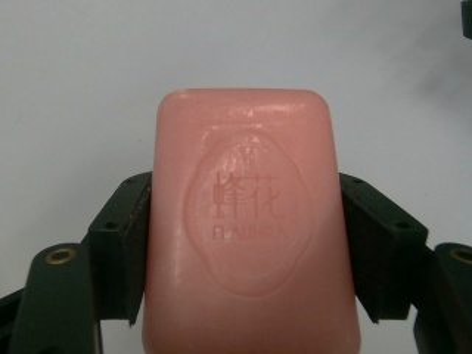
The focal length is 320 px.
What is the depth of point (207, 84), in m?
0.22
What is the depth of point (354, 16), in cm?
24.9
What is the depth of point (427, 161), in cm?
19.3
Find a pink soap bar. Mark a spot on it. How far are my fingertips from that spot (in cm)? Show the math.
Where the fingertips would meet: pixel (233, 198), depth ≈ 11.4 cm
Pink soap bar: pixel (251, 288), depth ≈ 6.9 cm
Forward = object depth - fingertip depth = 6.9 - 11.4 = -4.5 cm
Right of the fingertips ≈ 0.0 cm
Down from the fingertips ≈ 1.6 cm
Total distance = √(forward² + right² + down²) = √((-4.5)² + 0.0² + 1.6²) = 4.8 cm
